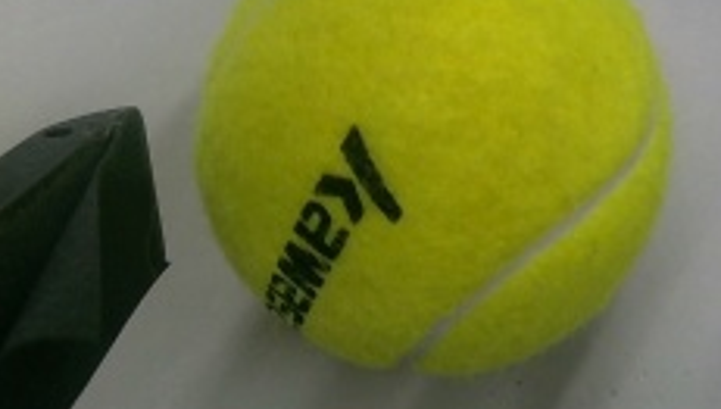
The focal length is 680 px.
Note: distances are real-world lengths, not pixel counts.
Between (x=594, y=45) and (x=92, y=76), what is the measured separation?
0.100 metres

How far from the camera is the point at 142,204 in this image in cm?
8.8

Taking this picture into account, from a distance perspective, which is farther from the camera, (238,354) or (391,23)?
(238,354)

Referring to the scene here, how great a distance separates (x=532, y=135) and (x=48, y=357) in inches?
2.10

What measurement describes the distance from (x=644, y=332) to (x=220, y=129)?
0.297 ft

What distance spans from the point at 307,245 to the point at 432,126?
0.020 meters

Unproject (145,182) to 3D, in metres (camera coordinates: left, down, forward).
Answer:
(0.027, -0.003, 0.088)

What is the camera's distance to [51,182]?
0.073 meters

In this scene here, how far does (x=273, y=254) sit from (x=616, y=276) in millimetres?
43

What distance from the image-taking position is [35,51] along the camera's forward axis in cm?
13.6

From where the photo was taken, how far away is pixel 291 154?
0.074 meters

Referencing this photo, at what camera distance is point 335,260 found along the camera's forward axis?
7.5 cm

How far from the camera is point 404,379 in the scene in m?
0.124

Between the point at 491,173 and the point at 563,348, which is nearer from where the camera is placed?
the point at 491,173

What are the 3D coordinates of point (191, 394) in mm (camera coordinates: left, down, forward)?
(29, 33, 124)

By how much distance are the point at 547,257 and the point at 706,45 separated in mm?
93

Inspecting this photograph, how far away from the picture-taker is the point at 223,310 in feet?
0.416

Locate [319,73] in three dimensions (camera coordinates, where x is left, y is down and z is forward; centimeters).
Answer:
(0.4, -1.4, 7.2)

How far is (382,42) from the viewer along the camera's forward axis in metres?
0.070

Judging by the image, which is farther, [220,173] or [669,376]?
[669,376]

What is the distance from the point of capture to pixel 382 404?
0.405ft
